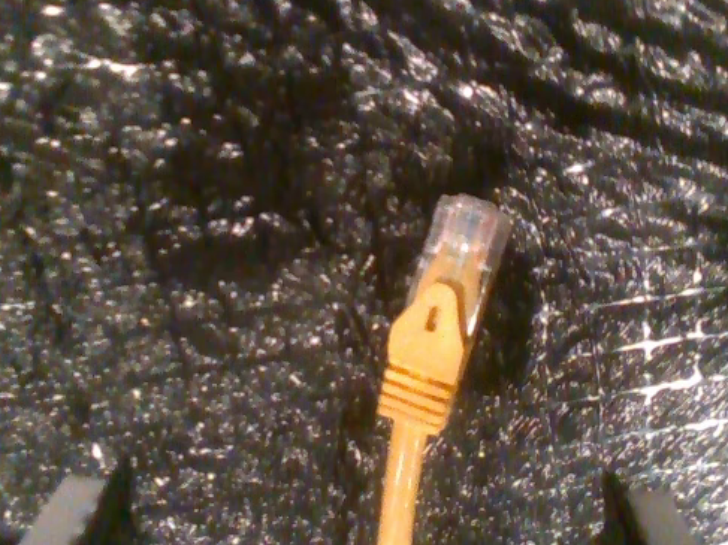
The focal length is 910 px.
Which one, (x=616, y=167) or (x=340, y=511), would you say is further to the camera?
(x=340, y=511)

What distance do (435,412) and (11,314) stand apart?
73 mm

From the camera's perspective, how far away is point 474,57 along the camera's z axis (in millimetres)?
145

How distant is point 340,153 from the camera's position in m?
0.149

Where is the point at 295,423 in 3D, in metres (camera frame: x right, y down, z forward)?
(-0.013, 0.028, 0.167)

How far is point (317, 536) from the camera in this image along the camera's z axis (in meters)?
0.176

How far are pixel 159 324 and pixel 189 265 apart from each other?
1.2 cm

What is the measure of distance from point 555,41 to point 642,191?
0.099ft

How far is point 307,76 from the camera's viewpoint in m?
0.144

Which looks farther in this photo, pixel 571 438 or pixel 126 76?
pixel 571 438

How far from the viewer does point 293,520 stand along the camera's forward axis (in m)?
0.174

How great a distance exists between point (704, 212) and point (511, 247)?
0.110ft

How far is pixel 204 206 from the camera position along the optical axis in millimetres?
151

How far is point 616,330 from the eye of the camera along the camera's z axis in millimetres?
164

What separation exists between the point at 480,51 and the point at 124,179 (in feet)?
0.199

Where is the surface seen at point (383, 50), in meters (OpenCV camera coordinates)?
(0.003, -0.035, 0.143)

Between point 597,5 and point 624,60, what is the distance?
10mm

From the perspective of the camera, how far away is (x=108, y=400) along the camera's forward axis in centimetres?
16.3

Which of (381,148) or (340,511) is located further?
(340,511)

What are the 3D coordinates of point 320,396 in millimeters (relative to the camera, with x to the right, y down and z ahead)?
(-8, 23, 165)

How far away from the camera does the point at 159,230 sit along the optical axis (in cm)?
15.2
